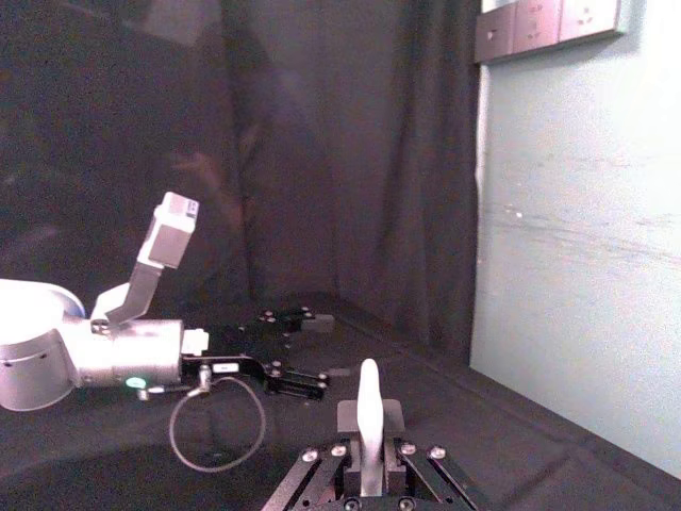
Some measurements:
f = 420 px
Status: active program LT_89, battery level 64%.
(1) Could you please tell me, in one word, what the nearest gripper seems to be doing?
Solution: Holding
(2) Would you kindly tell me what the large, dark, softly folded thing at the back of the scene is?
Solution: It is a dark curtain.
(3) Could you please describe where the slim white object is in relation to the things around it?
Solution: The slim white object is between the jaws of the gripper in the foreground.
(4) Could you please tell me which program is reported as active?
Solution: The active program is LT_89.
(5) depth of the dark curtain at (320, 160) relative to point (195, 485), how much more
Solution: 481 mm
